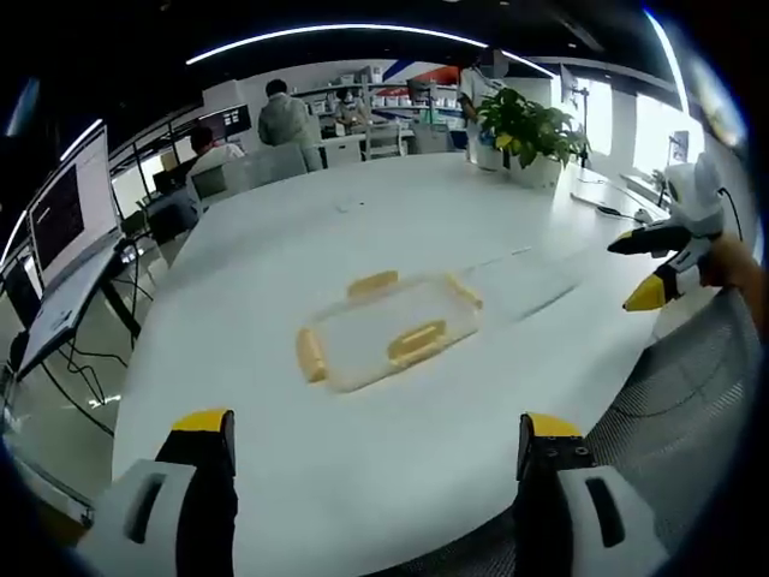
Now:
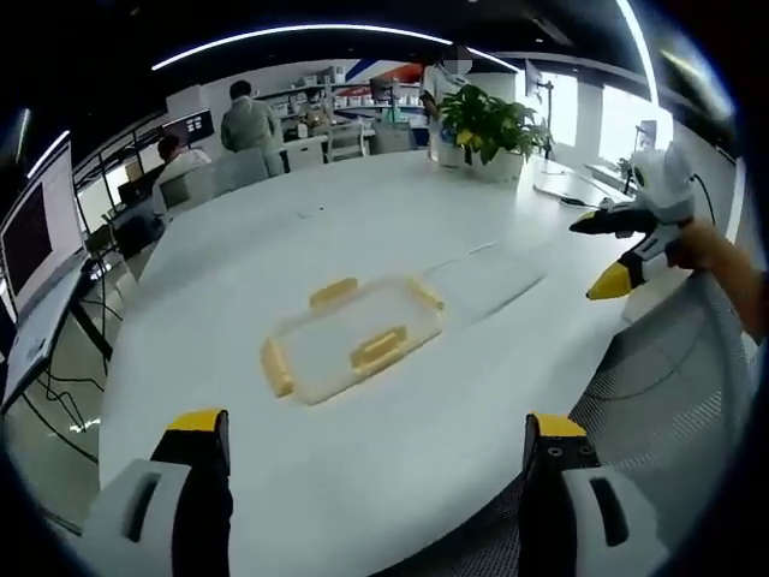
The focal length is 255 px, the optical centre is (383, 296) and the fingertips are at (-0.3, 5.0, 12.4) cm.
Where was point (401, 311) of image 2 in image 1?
[440, 307]
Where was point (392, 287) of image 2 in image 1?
[430, 283]
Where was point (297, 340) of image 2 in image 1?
[332, 328]
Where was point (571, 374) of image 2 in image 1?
[600, 384]
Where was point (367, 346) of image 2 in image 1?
[405, 338]
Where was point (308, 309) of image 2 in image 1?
[345, 299]
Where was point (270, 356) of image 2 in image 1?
[305, 341]
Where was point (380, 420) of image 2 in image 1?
[412, 412]
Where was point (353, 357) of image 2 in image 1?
[391, 348]
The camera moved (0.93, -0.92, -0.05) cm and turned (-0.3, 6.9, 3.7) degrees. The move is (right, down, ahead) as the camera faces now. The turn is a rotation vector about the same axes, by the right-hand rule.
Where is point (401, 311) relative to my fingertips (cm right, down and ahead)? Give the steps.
In image 1: (440, 307)
Lens distortion: small
Corrected for the turn = (440, 307) rotated by (0.3, -6.9, -3.7) degrees = (409, 303)
Disparity in x = 409 - 401 = 8 px, too small to triangulate
Depth by eye ≈ 29.4 cm
Right of the camera = (x - centre x) * depth / focal length = (401 - 383) * 29.4 / 255 = 2.1 cm
Down from the camera = (y - centre y) * depth / focal length = (311 - 296) * 29.4 / 255 = 1.7 cm
Offset = (right, down, depth) - fingertips = (2.1, 1.7, 29.4) - (-0.3, 5.0, 12.4) = (2.4, -3.3, 17.0) cm
Is that point where the fingertips would close? no
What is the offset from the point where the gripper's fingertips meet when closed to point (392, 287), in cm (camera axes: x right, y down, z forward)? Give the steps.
In image 1: (430, 283)
Lens distortion: small
Corrected for the turn = (430, 283) rotated by (0.3, -6.9, -3.7) degrees = (398, 280)
Disparity in y = 280 - 287 = -7 px, too small to triangulate
Depth by eye ≈ 32.8 cm
Right of the camera = (x - centre x) * depth / focal length = (392 - 383) * 32.8 / 255 = 1.2 cm
Down from the camera = (y - centre y) * depth / focal length = (287 - 296) * 32.8 / 255 = -1.2 cm
Offset = (right, down, depth) - fingertips = (1.2, -1.2, 32.8) - (-0.3, 5.0, 12.4) = (1.5, -6.2, 20.4) cm
Is that point where the fingertips would close? no
